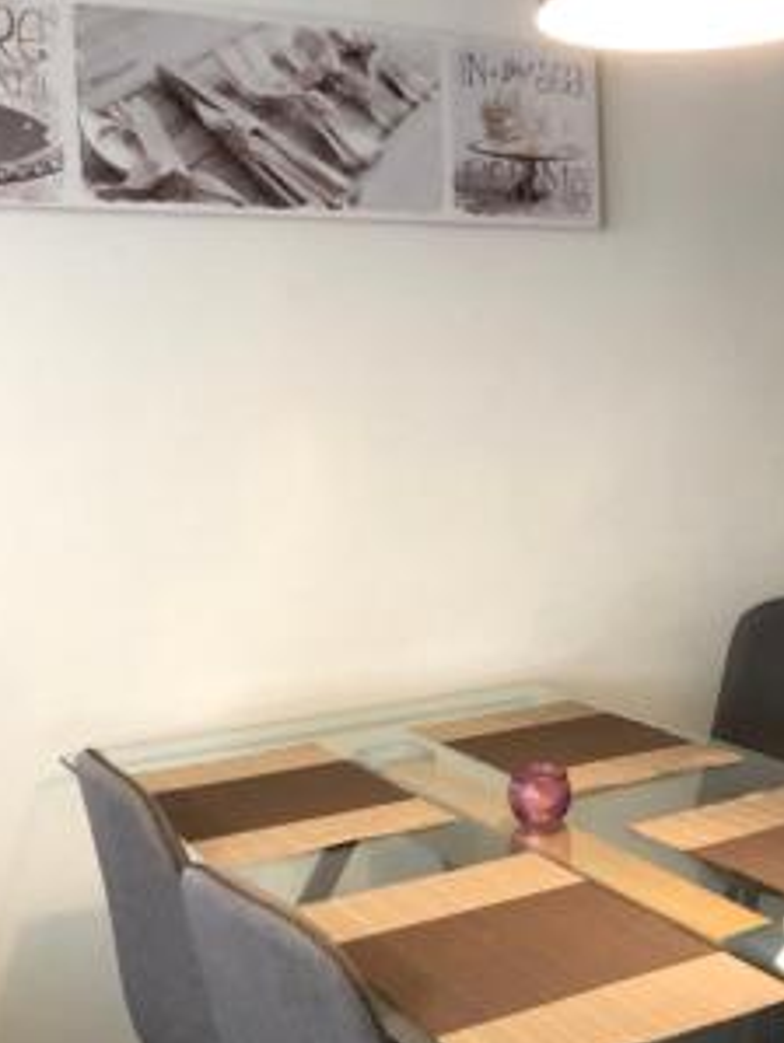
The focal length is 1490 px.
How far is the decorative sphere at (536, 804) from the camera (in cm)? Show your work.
Edges: (542, 762), (542, 836)
Physical size: about 9.4 cm
Size in pixels = 836 - 762 = 74 px
Depth = focal length * physical size / size in pixels = 1490 * 9.4 / 74 = 189.3 cm
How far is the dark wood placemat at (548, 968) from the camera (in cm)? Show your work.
Edges: (341, 945), (708, 950)
Physical size: about 37.5 cm
Size in pixels = sqrt((708 - 341)^2 + (950 - 945)^2) = 367 px
Depth = focal length * physical size / size in pixels = 1490 * 37.5 / 367 = 152.2 cm
